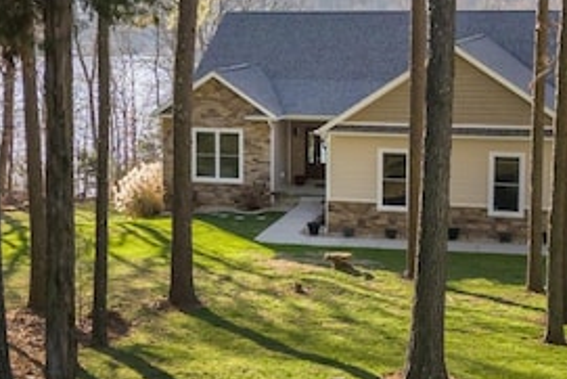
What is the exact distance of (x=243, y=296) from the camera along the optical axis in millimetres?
13901

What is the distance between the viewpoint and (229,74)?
77.4 feet

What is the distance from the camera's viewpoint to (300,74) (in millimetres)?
24467

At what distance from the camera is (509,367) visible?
10045 mm

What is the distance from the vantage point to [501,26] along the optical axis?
24.0 meters

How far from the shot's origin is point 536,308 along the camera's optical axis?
527 inches

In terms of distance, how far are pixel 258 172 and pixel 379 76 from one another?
424 centimetres

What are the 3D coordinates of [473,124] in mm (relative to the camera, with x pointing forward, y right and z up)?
(19668, 4139, 1424)

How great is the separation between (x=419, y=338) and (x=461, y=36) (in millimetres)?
15860

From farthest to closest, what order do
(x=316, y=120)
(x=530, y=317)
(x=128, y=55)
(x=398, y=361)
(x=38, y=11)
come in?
1. (x=128, y=55)
2. (x=316, y=120)
3. (x=530, y=317)
4. (x=398, y=361)
5. (x=38, y=11)

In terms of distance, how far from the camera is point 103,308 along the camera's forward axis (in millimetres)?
11219

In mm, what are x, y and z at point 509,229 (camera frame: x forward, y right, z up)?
(19668, 4877, -844)

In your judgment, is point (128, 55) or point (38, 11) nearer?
point (38, 11)

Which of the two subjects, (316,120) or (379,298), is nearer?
(379,298)

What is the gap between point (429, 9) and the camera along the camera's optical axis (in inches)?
337

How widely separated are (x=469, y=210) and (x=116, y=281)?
8.44 metres

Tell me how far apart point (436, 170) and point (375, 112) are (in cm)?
1168

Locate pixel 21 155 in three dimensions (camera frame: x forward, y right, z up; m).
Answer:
(38.04, -11.10, 1.43)

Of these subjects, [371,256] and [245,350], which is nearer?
[245,350]

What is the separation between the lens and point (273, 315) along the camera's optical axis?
499 inches

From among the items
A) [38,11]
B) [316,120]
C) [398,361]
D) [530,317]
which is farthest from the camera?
[316,120]

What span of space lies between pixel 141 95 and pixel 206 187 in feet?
103

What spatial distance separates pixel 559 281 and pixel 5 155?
21908 millimetres
